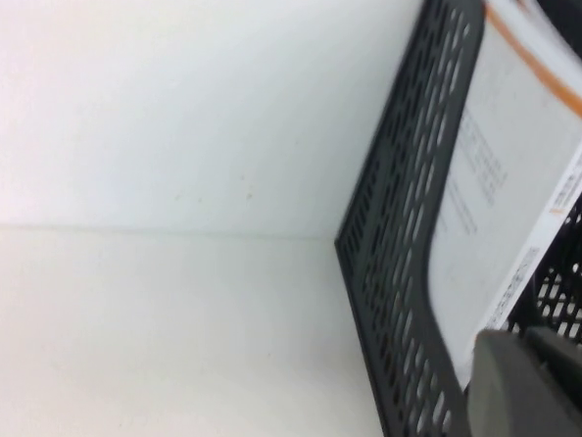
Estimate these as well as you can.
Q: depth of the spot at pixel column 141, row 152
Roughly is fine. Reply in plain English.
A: I'd say 476 mm.
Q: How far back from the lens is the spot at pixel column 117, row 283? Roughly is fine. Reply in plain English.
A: It's about 493 mm away.
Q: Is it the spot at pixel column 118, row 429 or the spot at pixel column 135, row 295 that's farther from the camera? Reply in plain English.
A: The spot at pixel column 135, row 295, I'd say.
